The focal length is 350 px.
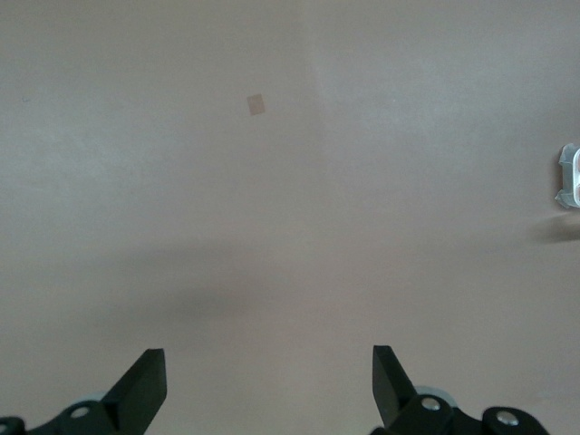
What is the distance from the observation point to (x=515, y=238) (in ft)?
1.913

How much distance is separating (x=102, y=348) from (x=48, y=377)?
120 mm

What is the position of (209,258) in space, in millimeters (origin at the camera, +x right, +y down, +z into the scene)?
(-141, 64, 598)

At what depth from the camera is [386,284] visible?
59.9cm

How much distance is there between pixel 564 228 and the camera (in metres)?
0.579

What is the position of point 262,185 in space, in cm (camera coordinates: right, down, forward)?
(-5.0, -5.9, 57.8)

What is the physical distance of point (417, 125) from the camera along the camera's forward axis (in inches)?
22.01

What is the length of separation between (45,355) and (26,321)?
0.233 feet

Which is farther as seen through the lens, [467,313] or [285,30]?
[467,313]

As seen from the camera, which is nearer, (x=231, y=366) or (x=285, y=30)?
(x=285, y=30)

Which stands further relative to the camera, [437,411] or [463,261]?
[463,261]

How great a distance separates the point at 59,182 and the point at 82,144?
0.077 meters

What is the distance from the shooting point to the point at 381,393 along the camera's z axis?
0.139m

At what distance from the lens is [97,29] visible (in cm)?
54.6

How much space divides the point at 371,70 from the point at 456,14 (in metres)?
0.151

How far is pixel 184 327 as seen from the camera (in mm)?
617

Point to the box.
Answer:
(569, 176)

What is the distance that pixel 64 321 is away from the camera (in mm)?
620
